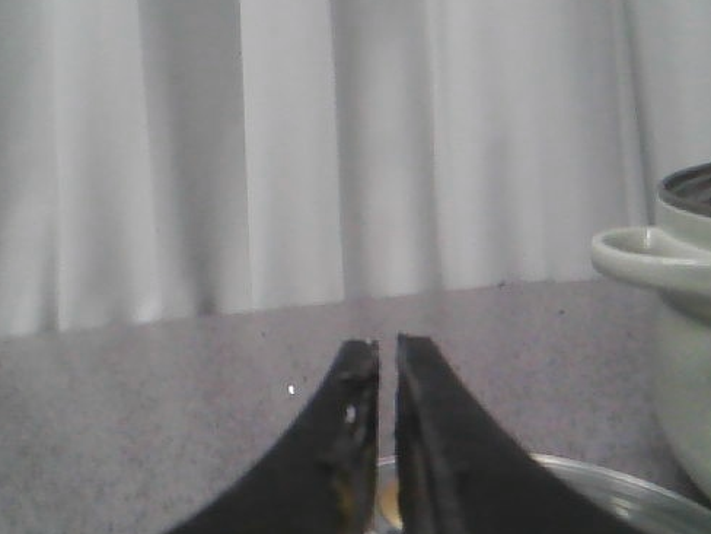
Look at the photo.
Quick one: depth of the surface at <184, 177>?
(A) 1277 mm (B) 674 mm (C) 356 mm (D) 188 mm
(B)

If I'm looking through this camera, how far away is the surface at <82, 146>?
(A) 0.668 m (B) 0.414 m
(A)

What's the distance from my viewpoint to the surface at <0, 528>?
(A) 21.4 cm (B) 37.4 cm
(B)

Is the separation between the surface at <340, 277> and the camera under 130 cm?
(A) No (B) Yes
(B)

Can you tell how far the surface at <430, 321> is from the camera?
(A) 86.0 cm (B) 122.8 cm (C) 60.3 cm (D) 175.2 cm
(C)

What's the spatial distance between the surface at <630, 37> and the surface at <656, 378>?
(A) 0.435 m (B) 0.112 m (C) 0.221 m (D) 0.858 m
(A)

